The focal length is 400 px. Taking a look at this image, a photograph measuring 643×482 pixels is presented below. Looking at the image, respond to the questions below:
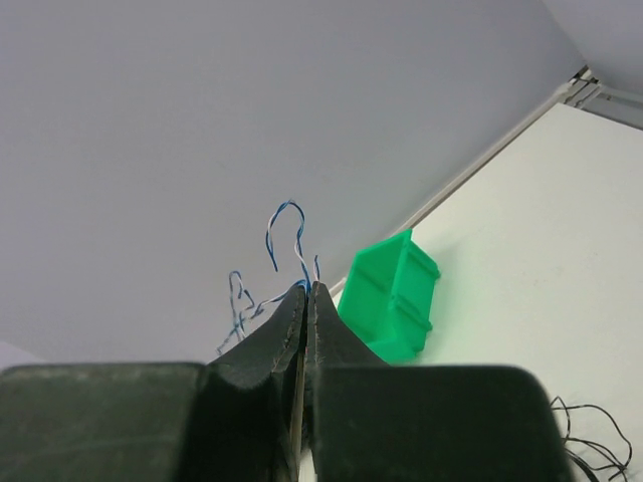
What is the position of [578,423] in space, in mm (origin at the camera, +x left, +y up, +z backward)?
(-213, -150, -328)

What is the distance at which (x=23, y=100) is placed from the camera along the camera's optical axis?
62.2 centimetres

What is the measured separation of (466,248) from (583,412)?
0.279 meters

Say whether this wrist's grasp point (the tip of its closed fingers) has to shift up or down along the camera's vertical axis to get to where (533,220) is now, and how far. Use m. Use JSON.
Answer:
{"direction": "up", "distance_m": 0.049}

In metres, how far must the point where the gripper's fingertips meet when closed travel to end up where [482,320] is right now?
0.383

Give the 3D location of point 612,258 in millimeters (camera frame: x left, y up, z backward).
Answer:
(-291, -15, -394)

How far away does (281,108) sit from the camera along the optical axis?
2.135ft

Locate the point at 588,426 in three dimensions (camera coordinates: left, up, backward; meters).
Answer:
(-0.217, -0.150, -0.321)

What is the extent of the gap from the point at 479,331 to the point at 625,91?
40.7cm

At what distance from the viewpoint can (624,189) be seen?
1.418ft

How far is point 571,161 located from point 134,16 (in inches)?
25.38

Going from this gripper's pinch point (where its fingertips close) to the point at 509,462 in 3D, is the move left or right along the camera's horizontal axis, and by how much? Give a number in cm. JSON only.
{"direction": "right", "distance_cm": 1.9}

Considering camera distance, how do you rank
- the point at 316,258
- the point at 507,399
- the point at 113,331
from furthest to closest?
the point at 113,331
the point at 316,258
the point at 507,399

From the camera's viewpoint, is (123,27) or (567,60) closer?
(123,27)

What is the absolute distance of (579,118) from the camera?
0.560m

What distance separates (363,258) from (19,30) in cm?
60.9

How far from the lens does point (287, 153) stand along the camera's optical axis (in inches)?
27.15

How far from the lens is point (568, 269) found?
42.5 centimetres

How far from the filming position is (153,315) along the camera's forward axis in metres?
0.867

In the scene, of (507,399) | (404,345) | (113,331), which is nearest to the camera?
(507,399)

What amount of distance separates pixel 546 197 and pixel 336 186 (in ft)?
1.126

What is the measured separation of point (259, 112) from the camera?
0.652 metres

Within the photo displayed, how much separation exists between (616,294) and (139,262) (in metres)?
0.773

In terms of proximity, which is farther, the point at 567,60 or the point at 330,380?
the point at 567,60

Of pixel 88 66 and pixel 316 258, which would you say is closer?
pixel 88 66

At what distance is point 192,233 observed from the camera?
76.4 cm

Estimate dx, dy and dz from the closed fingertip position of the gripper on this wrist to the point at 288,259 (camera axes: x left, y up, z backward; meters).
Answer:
(0.065, -0.013, -0.655)
